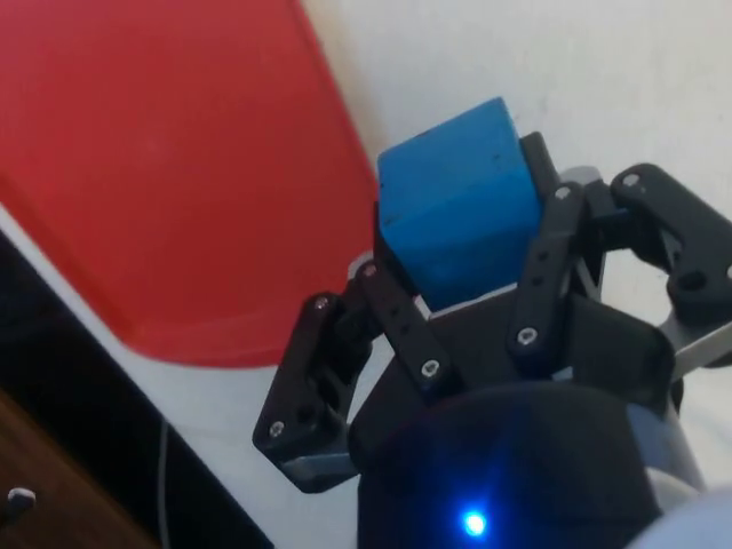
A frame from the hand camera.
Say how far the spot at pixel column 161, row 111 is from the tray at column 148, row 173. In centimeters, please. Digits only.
5.2
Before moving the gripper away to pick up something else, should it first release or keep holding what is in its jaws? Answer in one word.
Release
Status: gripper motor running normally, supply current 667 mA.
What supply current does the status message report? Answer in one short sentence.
The reported supply current is 667 mA.
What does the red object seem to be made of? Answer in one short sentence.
It seems to be made of plastic.
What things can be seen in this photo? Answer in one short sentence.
A black gripper holding a blue block, a red tray, a white surface and part of something brown with a small metallic piece are in view.
